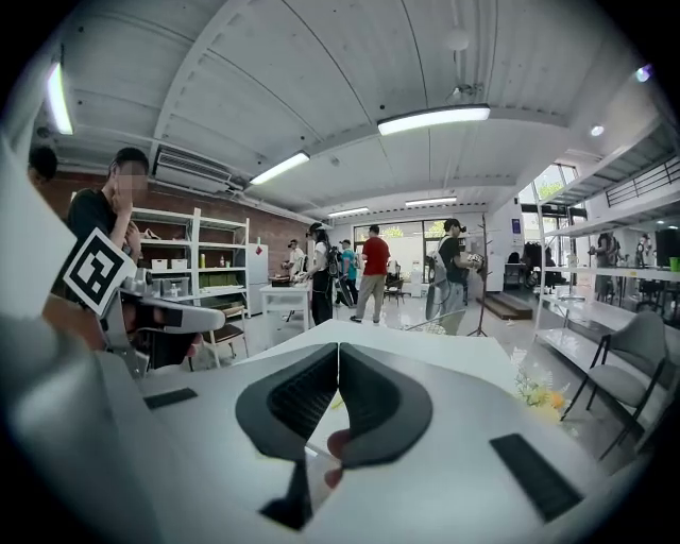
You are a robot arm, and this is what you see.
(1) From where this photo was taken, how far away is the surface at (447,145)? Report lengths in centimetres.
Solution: 189.8 cm
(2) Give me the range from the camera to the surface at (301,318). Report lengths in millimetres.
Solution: 3024 mm
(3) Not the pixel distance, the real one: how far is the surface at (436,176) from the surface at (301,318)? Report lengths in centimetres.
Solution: 409.2 cm
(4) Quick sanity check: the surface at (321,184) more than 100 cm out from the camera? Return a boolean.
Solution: True
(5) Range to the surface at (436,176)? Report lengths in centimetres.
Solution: 290.2 cm
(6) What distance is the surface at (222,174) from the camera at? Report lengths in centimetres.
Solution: 242.7 cm
